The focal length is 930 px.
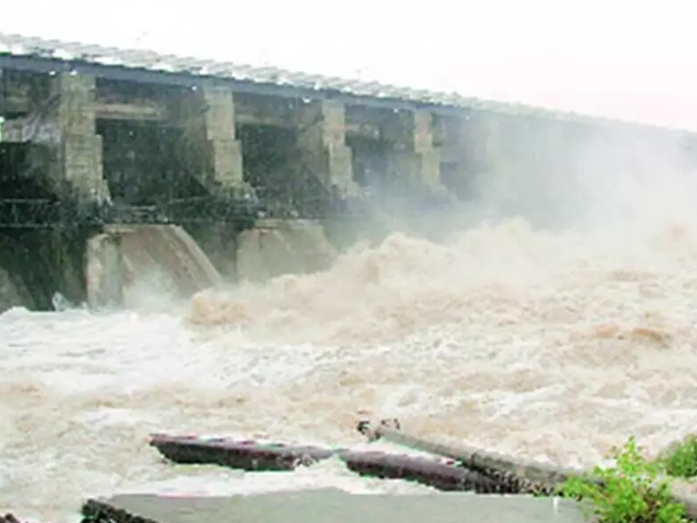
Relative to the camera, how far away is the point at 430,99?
27.0 m

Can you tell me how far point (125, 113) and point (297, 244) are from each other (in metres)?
4.78

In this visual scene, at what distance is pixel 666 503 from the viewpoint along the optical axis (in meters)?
3.90

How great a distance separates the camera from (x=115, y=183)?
2218 cm

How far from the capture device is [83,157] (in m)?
18.6

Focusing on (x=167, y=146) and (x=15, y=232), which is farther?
(x=167, y=146)

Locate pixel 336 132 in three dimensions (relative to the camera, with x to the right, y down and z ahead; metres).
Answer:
(-0.29, -3.29, 23.80)

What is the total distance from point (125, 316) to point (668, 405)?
11.0 meters

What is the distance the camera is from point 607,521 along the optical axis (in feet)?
12.8

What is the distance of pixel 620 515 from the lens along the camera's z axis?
3841 millimetres

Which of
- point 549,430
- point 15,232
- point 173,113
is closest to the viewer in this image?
point 549,430

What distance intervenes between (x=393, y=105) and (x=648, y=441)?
64.7ft

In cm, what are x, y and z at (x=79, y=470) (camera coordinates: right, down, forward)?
(-192, 149, 674)

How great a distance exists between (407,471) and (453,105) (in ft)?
74.8

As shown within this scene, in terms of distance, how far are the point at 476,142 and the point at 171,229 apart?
1344cm

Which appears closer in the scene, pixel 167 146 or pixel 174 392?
pixel 174 392

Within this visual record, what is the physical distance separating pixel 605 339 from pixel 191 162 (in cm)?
1372

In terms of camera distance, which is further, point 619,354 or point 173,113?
point 173,113

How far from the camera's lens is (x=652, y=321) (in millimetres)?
10951

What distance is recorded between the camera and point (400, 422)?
7958 mm

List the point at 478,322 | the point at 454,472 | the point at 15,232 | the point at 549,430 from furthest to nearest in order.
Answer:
the point at 15,232, the point at 478,322, the point at 549,430, the point at 454,472

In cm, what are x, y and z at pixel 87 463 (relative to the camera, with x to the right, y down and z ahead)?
(-191, 148, 694)

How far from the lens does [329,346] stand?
1223cm
